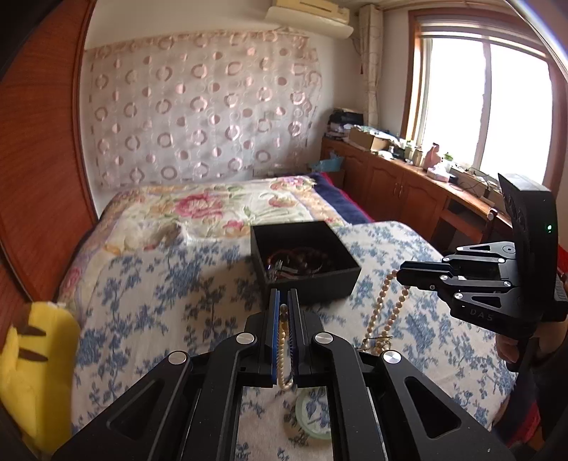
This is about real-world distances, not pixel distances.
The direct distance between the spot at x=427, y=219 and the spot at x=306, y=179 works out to 90 centimetres.
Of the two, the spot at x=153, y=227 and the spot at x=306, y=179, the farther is the spot at x=306, y=179.
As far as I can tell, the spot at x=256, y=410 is 17 centimetres from the camera.
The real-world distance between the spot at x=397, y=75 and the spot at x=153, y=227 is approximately 234 centimetres.
